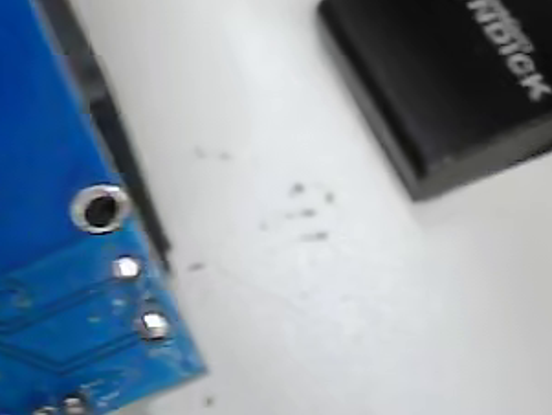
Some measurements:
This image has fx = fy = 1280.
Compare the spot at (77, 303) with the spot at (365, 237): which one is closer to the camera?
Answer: spot at (77, 303)
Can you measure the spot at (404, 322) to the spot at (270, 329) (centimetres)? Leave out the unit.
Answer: 2.7
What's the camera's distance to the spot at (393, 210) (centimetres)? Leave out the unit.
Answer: 26.3
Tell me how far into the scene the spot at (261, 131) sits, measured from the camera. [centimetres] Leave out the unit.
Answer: 27.2
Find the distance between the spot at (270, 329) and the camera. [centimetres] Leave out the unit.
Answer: 25.3
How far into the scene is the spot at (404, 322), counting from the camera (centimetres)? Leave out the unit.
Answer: 25.2
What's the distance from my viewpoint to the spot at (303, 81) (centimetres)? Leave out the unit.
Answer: 27.6
